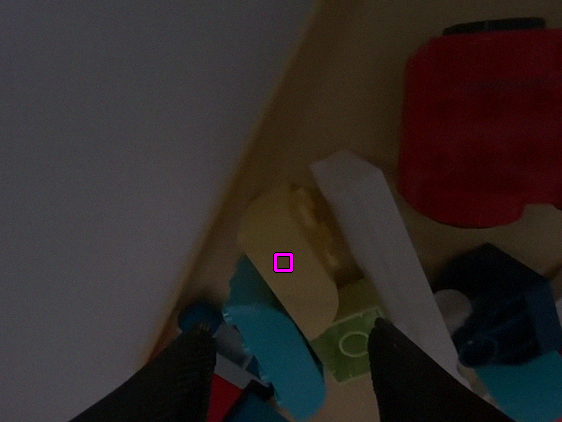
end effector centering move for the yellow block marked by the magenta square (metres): left: 0.00 and up: 0.01
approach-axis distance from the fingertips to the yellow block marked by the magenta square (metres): 0.02
